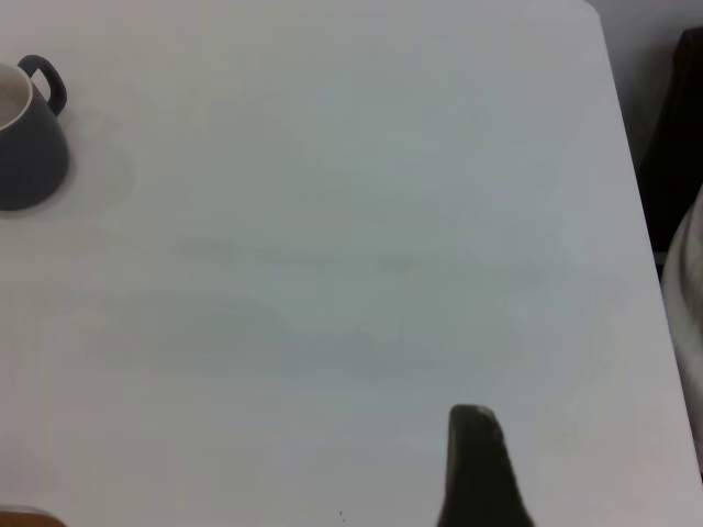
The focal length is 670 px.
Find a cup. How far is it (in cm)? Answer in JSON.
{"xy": [33, 142], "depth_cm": 49.1}
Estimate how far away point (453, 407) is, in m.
0.466
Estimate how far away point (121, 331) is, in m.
0.488
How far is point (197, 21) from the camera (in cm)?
63.8
